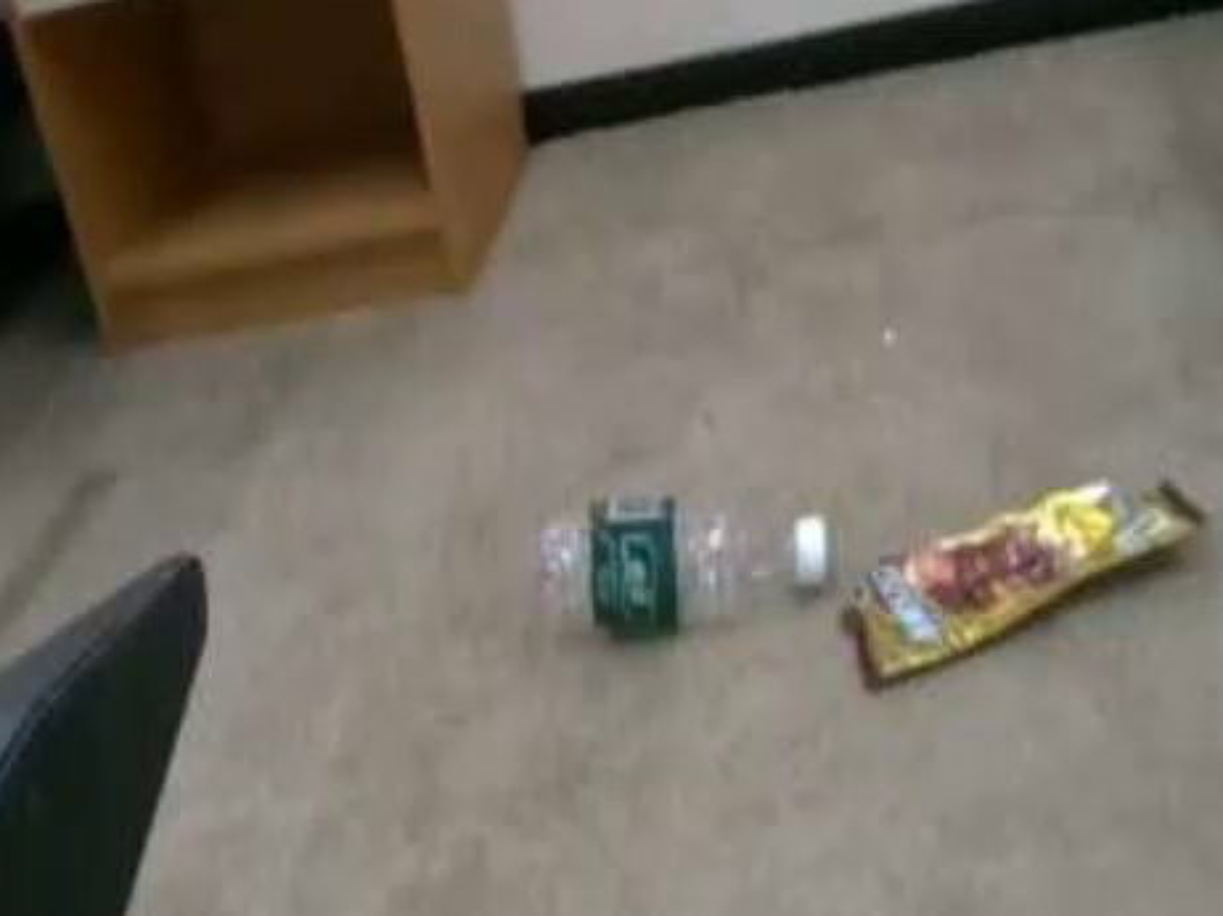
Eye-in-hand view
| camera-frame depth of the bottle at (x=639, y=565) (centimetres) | 79.8 |
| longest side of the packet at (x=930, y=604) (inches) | 8.1 |
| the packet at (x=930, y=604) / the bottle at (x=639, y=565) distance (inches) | 6.9 |
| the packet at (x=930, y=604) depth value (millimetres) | 774 |
